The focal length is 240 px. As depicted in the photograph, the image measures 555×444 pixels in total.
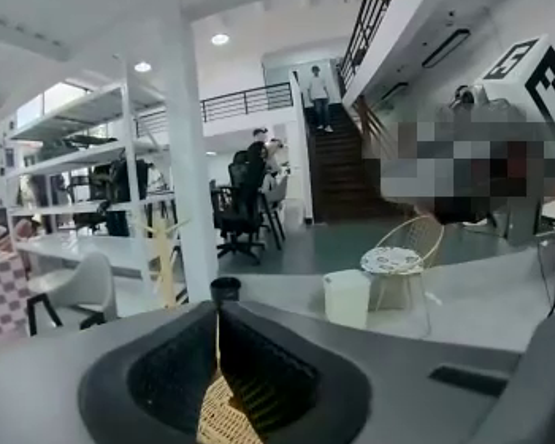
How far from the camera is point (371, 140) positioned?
5008 millimetres

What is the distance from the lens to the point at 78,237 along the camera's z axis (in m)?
2.048

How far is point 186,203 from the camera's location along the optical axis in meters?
1.787

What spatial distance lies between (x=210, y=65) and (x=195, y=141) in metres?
7.162

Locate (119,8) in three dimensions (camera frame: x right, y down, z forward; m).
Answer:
(-1.393, -2.025, 1.382)

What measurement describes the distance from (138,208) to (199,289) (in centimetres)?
89.5

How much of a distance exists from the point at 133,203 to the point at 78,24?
83.10 inches

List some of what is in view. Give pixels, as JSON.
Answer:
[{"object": "box", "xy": [232, 436]}]

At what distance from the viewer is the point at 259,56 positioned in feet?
22.408

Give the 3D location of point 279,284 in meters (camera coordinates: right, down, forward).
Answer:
(0.029, 0.523, 2.034)

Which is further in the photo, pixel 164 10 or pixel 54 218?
pixel 54 218

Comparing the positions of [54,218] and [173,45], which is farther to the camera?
[54,218]

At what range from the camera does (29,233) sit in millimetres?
1984

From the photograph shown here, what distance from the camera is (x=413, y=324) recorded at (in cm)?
170.8

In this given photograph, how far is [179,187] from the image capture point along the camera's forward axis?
1.763m

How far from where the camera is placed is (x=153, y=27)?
63.92 inches

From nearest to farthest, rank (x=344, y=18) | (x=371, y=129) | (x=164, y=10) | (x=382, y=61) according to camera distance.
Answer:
1. (x=164, y=10)
2. (x=382, y=61)
3. (x=371, y=129)
4. (x=344, y=18)

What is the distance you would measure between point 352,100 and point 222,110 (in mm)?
4201
